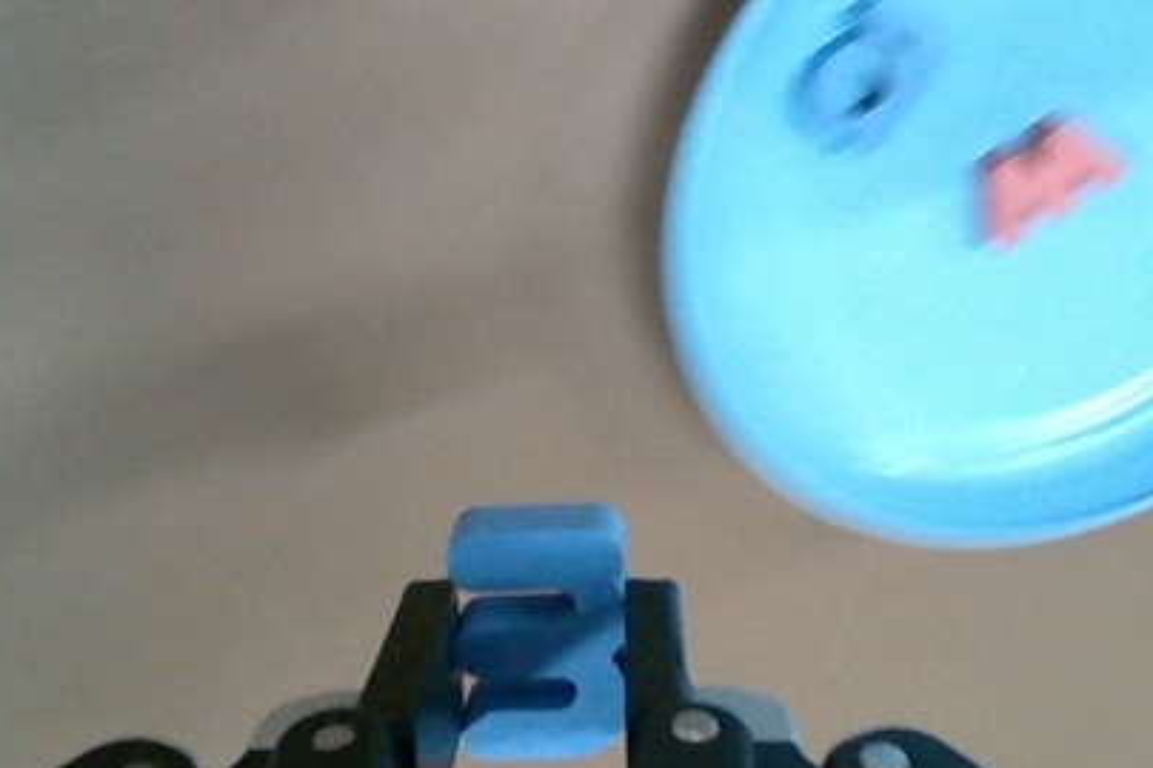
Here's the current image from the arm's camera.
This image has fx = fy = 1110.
Which side of the image would the red letter at (1048, 178) move toward on its way to the small blue letter at (857, 81), the left or the right?
1. right 2. left
2. left
Looking at the gripper camera image, is the red letter at (1048, 178) narrower than 0.036 m?
1. Yes 2. No
1. Yes
